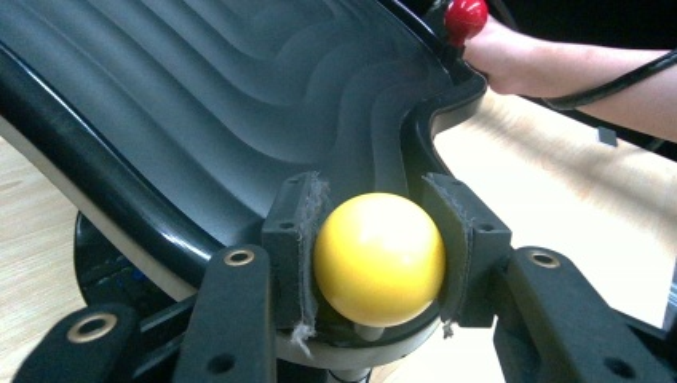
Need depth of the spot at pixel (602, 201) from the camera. 14 in
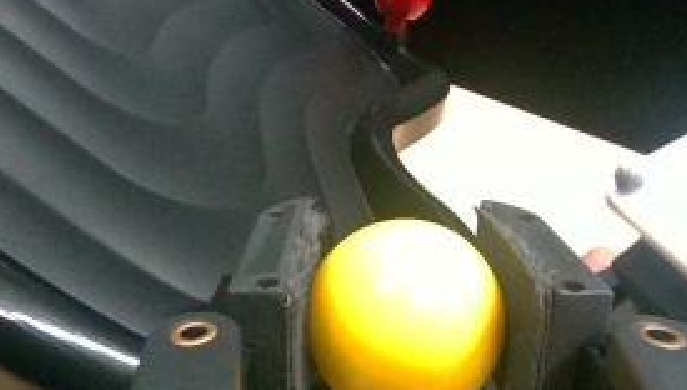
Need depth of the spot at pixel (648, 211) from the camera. 4 in
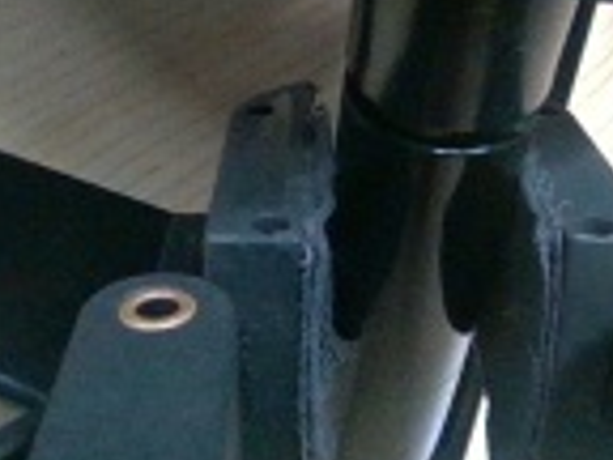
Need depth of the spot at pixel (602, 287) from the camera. 3 in
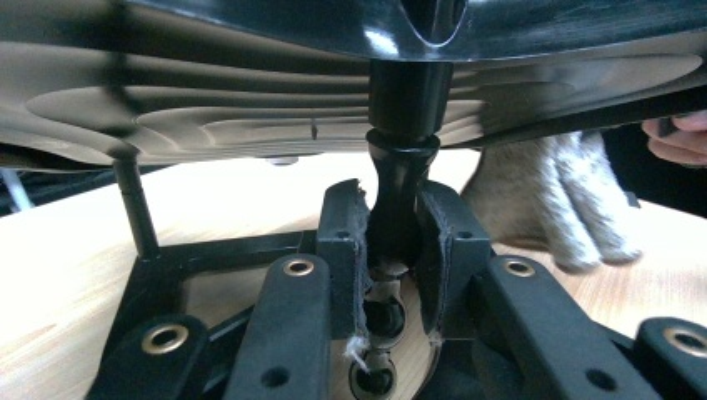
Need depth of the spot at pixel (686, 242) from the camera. 16 in
